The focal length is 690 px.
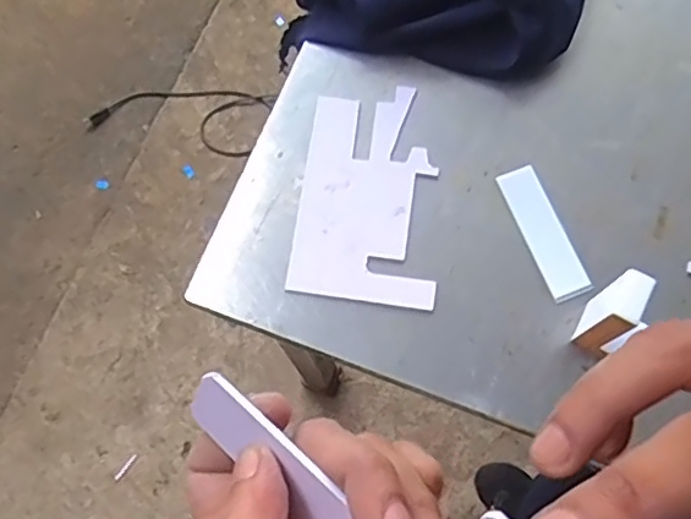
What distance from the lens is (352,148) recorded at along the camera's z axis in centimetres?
69.5

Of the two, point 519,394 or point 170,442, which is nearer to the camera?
point 519,394

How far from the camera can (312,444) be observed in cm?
21.4

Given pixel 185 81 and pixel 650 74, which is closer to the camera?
pixel 650 74

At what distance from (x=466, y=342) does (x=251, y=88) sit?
121.1 cm

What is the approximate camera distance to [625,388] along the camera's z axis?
182mm

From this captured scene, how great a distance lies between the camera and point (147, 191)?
156.1 cm

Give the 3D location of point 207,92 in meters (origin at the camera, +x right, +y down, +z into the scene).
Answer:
(-0.328, -0.397, 1.643)

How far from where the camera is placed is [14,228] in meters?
1.551

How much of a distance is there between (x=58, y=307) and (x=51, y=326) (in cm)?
4.0

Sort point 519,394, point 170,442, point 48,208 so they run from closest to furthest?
point 519,394 → point 170,442 → point 48,208

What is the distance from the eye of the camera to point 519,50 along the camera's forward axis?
706 mm

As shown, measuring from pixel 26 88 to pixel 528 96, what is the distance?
55.02 inches

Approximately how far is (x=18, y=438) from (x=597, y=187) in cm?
123.1

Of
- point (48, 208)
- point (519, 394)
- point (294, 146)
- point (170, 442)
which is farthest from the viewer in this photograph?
point (48, 208)

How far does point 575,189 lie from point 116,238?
3.678ft

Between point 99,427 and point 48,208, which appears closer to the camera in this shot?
point 99,427

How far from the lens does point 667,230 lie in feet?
2.177

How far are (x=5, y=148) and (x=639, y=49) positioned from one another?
1431mm

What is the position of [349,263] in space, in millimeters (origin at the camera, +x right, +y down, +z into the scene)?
(4, 4, 660)

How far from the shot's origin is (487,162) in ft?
2.271

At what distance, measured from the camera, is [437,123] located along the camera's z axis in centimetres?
70.8

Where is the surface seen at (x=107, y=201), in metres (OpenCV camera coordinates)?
(-0.536, -0.131, 1.561)
